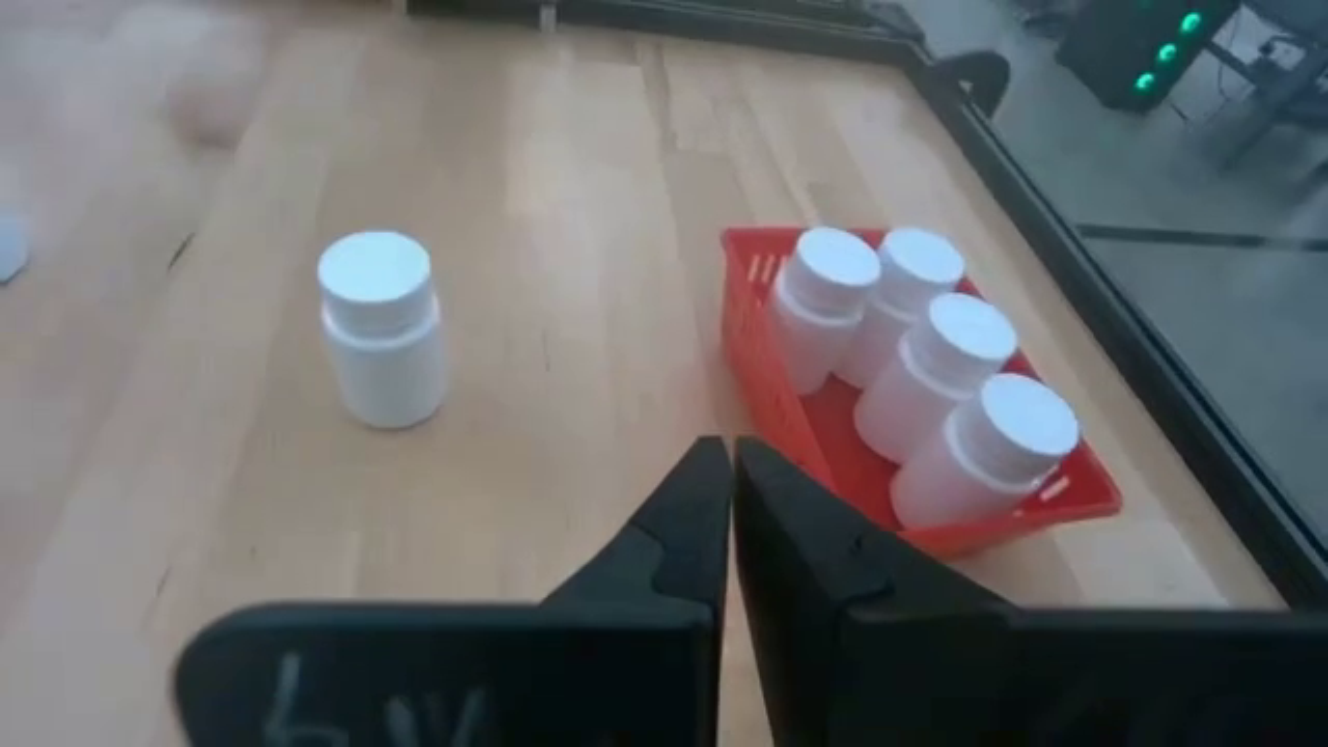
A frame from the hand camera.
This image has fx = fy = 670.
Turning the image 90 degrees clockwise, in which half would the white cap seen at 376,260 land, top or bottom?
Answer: Top.
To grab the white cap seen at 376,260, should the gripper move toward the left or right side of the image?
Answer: Left.
